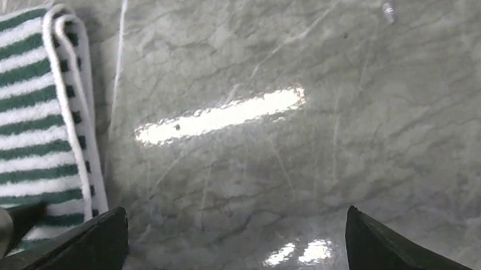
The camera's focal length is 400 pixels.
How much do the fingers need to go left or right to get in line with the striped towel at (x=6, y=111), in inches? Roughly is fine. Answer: 6 in left
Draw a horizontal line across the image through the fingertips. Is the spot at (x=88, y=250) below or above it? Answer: Below
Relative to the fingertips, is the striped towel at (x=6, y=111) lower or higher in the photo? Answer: Higher
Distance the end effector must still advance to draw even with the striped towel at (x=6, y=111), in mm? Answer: Around 113 mm
